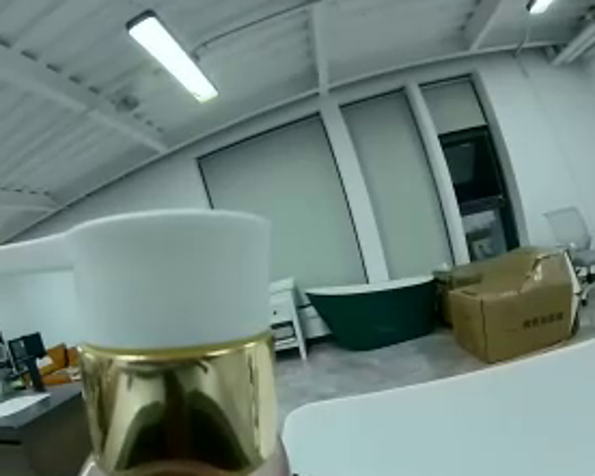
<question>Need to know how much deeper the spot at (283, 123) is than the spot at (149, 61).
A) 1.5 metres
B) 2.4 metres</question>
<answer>A) 1.5 metres</answer>
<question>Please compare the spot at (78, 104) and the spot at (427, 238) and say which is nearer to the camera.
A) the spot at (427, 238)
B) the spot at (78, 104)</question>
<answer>B) the spot at (78, 104)</answer>
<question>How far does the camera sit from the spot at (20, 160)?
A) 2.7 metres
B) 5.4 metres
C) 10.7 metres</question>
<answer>A) 2.7 metres</answer>
